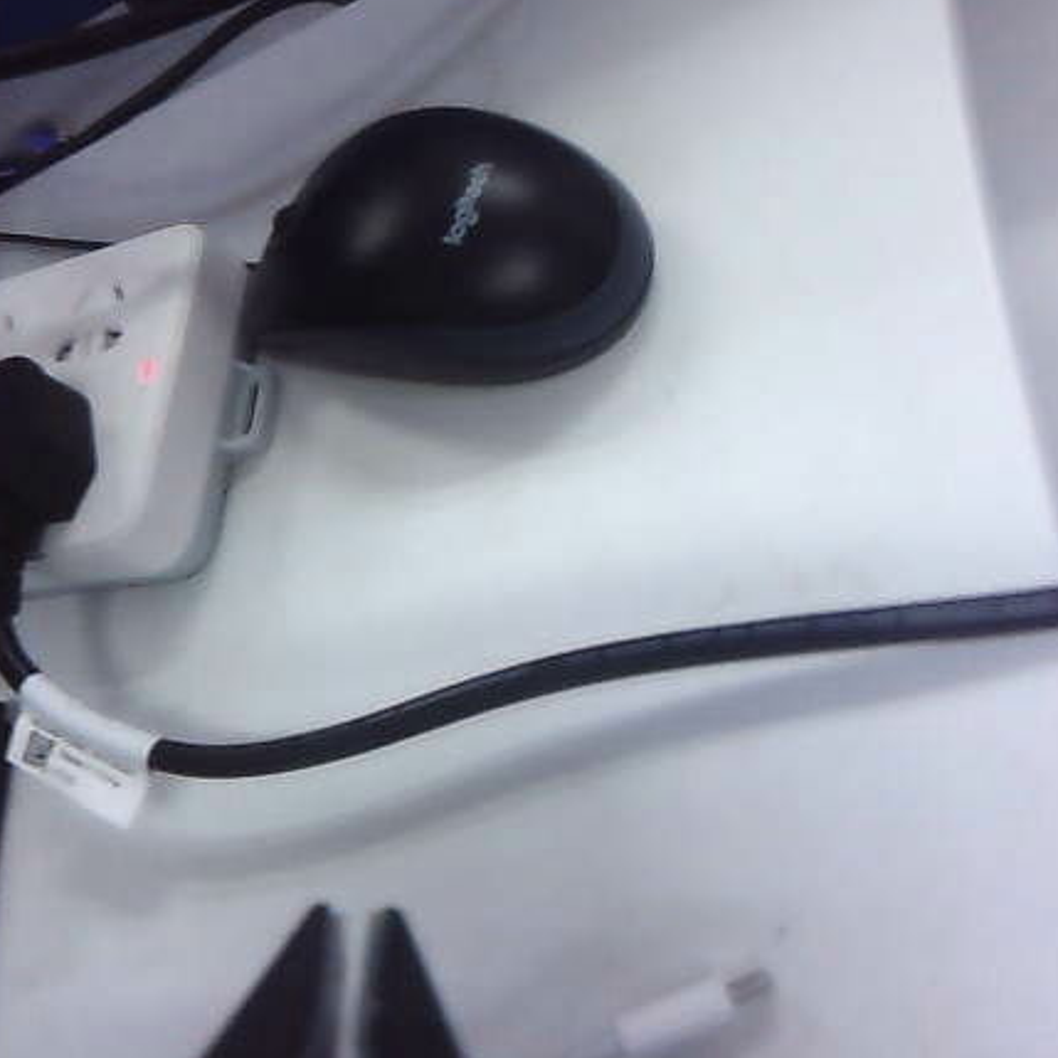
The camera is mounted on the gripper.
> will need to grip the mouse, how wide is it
2.3 in
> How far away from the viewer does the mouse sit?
9.1 in
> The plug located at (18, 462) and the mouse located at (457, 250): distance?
4.4 in
